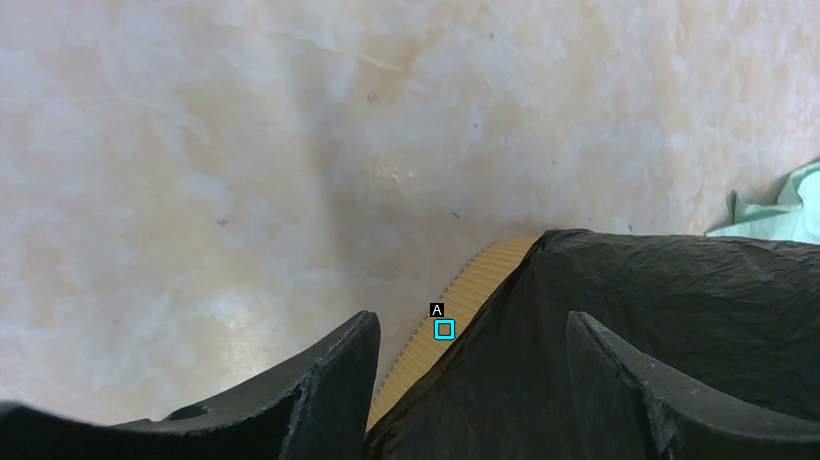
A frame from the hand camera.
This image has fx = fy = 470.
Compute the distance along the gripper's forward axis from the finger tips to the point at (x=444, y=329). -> 2.6 inches
